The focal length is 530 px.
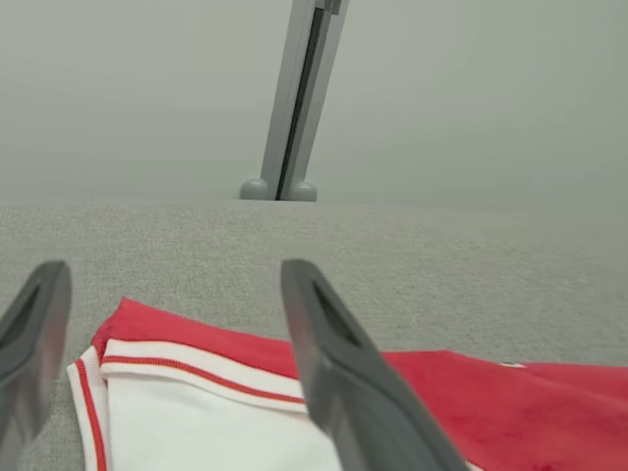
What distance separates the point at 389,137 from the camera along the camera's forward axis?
2.661ft

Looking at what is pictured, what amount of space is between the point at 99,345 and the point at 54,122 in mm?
524

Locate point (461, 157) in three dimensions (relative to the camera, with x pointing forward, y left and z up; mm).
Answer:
(865, -215, 116)

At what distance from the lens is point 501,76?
81.2cm

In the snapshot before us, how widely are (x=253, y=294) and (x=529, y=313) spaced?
17.1 centimetres

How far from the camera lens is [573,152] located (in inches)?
36.20

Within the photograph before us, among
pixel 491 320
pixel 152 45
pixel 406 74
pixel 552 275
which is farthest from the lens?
pixel 406 74

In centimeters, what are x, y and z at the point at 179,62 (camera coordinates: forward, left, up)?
(66.2, 17.0, 22.3)

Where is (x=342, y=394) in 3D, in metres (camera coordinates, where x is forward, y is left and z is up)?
(0.081, -0.004, -0.024)

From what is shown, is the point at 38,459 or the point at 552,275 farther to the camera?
the point at 552,275

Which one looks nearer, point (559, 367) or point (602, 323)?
point (559, 367)

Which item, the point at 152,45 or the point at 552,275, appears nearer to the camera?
the point at 552,275

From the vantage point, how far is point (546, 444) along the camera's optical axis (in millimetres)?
241

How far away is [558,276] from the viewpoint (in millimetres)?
416

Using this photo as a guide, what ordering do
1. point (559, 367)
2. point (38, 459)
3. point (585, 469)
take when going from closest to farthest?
point (38, 459)
point (585, 469)
point (559, 367)

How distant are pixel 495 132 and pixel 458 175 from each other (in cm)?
7.8

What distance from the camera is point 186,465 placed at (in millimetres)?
188

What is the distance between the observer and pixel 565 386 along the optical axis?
0.858 feet

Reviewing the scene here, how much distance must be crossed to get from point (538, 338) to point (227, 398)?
19.8cm

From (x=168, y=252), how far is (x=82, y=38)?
1.372 ft

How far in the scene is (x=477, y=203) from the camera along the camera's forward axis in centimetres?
90.1

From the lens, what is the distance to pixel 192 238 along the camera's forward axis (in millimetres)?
357

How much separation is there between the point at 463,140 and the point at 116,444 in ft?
2.468
